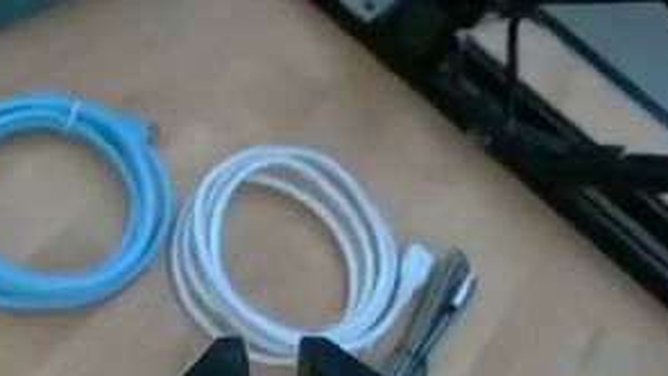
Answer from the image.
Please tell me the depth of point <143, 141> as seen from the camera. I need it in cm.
44.1
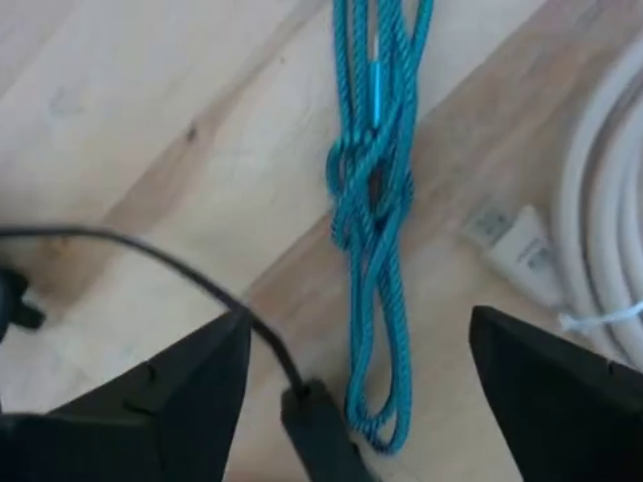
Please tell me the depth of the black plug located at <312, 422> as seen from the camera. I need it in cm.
13.0
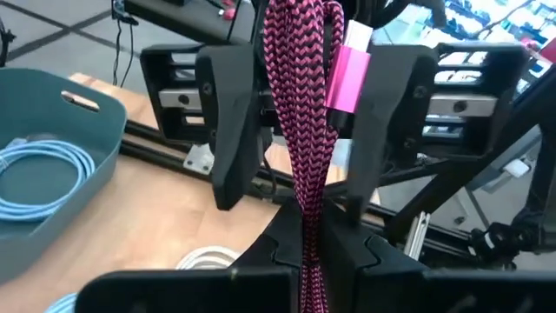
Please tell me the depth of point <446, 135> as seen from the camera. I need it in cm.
15.2
